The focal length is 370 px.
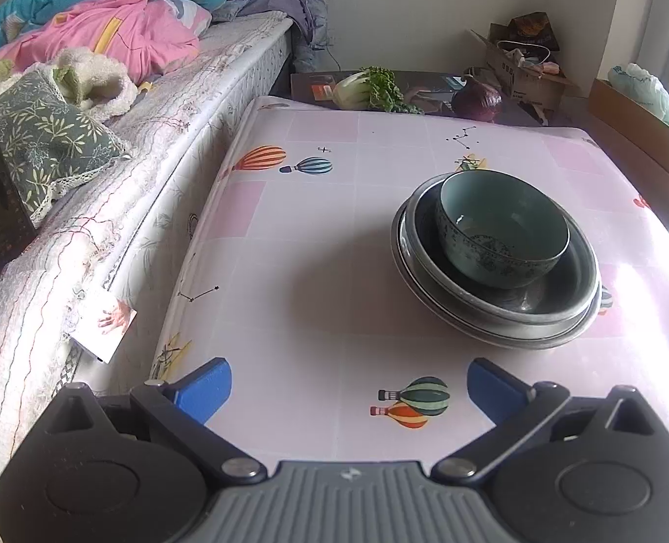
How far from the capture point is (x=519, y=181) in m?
0.303

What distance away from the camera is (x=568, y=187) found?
1.427 feet

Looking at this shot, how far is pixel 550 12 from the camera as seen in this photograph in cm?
128.9

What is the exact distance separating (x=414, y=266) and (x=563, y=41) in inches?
72.99

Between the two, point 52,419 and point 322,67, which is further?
point 322,67

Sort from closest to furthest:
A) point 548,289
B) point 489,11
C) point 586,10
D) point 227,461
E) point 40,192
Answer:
point 227,461
point 548,289
point 40,192
point 586,10
point 489,11

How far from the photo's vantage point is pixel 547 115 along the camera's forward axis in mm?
1464

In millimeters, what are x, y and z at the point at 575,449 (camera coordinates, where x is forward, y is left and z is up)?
(55, -48, -36)

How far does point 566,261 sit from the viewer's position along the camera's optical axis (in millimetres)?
281

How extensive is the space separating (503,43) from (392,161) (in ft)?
5.247

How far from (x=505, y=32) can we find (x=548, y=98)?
0.459 m

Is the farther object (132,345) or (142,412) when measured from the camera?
(132,345)

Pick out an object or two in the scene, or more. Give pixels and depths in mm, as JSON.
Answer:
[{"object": "bed", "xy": [160, 104], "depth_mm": 491}]

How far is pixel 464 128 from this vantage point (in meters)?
0.522

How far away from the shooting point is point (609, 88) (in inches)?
30.98

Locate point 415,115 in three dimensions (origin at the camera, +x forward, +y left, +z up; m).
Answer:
(0.552, -0.132, 0.257)

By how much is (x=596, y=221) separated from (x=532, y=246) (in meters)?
0.196

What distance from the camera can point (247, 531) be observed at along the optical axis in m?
0.044
